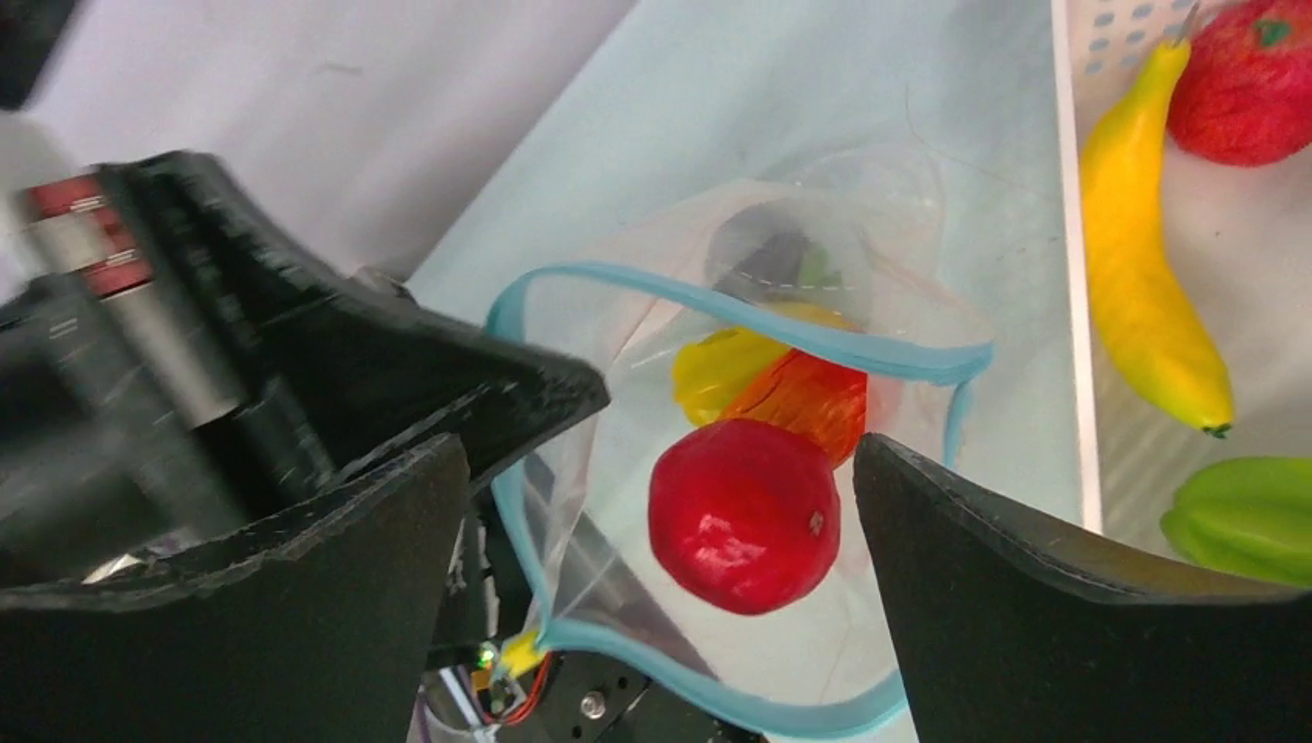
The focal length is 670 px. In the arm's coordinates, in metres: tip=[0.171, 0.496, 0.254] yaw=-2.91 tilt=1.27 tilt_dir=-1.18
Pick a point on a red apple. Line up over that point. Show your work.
Red apple: at (744, 494)
Where the gripper would land: (793, 511)
Gap right in the image ~ -0.016 m
Gap up in the image ~ 0.006 m
Image right, in the arm's axes = (cos(yaw), sin(yaw)) = (cos(-2.91), sin(-2.91)) = (-0.973, -0.230)
Image up, in the arm's axes = (-sin(yaw), cos(yaw)) = (0.230, -0.973)
Move = gap right * image right + gap up * image up = -0.016 * (-0.973, -0.230) + 0.006 * (0.230, -0.973) = (0.017, -0.002) m
New position = tip + move = (0.171, 0.496) + (0.017, -0.002) = (0.188, 0.494) m
Length of the move = sqrt(0.017**2 + (-0.002)**2) = 0.017 m
Already lined up (within 0.02 m)? 0.017 < 0.02, so yes
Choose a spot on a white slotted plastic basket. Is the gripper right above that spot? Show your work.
White slotted plastic basket: at (1232, 208)
Where the gripper would land: (793, 511)
Gap right in the image ~ 0.184 m
Gap up in the image ~ 0.144 m
Image right, in the arm's axes = (cos(yaw), sin(yaw)) = (cos(-2.91), sin(-2.91)) = (-0.973, -0.230)
Image up, in the arm's axes = (-sin(yaw), cos(yaw)) = (0.230, -0.973)
Move = gap right * image right + gap up * image up = 0.184 * (-0.973, -0.230) + 0.144 * (0.230, -0.973) = (-0.146, -0.182) m
New position = tip + move = (0.171, 0.496) + (-0.146, -0.182) = (0.025, 0.314) m
Length of the move = sqrt((-0.146)**2 + (-0.182)**2) = 0.233 m
Lined up (within 0.02 m)? 0.233 >= 0.02, so no
